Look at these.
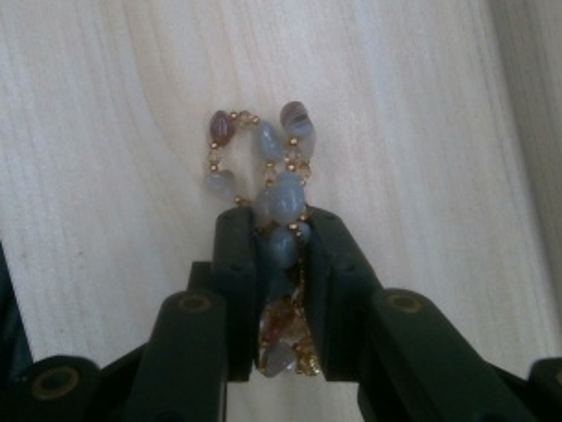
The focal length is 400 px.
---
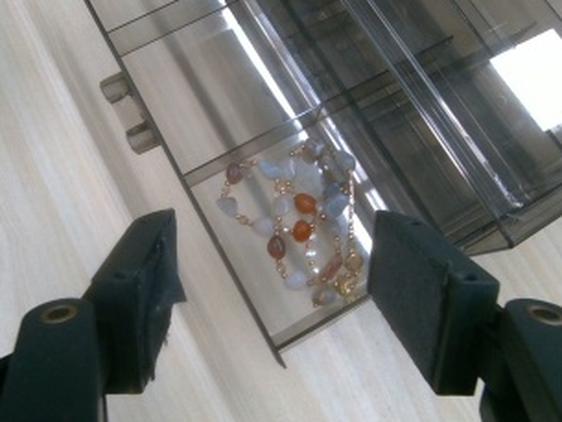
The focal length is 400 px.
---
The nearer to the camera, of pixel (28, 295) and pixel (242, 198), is pixel (242, 198).
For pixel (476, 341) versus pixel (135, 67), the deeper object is pixel (135, 67).
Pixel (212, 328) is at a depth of 22 centimetres.
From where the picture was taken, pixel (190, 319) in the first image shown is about 6 centimetres away.
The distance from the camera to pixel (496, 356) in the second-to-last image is 13 centimetres.
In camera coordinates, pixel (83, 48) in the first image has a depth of 10 centimetres.
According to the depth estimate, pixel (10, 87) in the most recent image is 23 centimetres from the camera.
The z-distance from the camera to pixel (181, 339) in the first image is 6 centimetres.
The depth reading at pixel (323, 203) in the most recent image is 17 centimetres.
